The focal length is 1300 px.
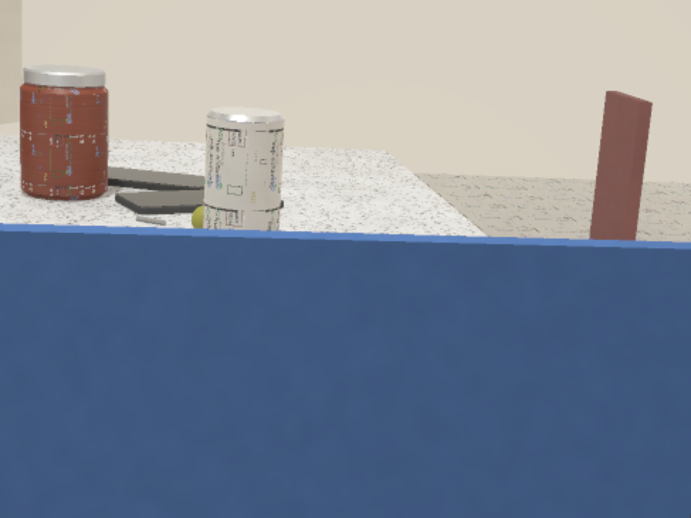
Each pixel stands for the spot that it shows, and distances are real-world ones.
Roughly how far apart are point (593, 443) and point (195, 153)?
37.39 inches

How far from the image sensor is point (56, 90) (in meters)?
1.28

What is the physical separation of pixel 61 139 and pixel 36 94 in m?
0.05

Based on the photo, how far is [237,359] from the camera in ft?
2.47

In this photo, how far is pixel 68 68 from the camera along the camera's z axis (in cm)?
132.2

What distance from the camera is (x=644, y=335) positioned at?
0.79 meters

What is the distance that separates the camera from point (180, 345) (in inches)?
29.39

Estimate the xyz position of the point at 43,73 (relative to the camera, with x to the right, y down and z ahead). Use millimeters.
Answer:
(-293, -180, 1282)

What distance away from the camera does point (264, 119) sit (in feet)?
3.58

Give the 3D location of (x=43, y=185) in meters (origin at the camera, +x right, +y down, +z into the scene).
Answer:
(-0.299, -0.073, 1.303)

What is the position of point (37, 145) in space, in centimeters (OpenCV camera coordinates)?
(-30.3, -11.1, 129.6)

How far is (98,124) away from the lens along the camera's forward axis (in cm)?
130.9

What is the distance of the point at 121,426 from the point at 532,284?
256mm

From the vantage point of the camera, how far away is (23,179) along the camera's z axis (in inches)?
51.91

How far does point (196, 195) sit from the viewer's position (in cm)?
134.2
